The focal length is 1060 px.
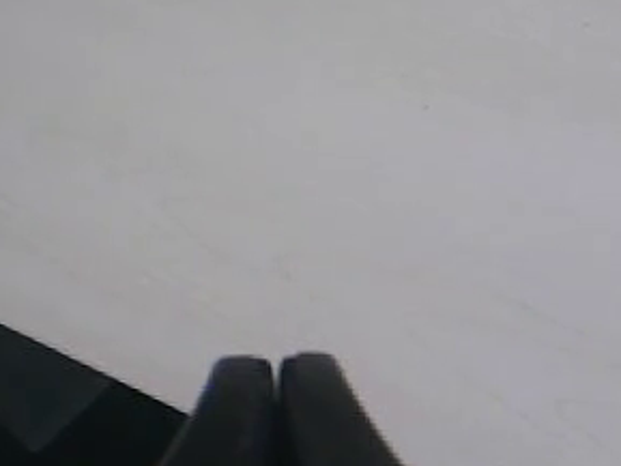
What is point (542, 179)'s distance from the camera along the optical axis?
365mm

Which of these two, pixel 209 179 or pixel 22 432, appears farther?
pixel 22 432

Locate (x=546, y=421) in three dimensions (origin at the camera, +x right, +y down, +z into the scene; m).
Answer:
(0.079, 0.063, 0.367)

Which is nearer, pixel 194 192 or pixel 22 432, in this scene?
pixel 194 192

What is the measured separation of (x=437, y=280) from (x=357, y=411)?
279 millimetres

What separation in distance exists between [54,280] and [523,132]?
19.7 cm

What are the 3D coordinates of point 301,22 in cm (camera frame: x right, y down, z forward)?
(-0.3, -8.0, 39.5)

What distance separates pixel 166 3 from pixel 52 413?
0.260m

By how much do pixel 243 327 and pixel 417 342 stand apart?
6.7 centimetres

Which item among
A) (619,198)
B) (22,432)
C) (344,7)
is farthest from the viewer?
(22,432)

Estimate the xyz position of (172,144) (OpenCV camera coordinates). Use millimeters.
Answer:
(-54, -35, 414)

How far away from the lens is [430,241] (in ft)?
1.244

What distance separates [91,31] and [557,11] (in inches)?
7.33

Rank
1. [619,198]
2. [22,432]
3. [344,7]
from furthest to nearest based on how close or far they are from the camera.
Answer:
[22,432] → [344,7] → [619,198]

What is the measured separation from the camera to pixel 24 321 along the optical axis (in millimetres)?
439

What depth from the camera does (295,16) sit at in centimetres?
39.6

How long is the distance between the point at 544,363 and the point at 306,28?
0.147 m

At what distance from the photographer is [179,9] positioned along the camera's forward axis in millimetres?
413

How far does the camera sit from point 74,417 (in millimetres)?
570

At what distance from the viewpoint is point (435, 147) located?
37.8 centimetres

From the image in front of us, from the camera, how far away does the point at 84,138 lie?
42.8 cm

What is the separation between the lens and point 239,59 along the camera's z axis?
15.92 inches

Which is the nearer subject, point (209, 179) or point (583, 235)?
point (583, 235)
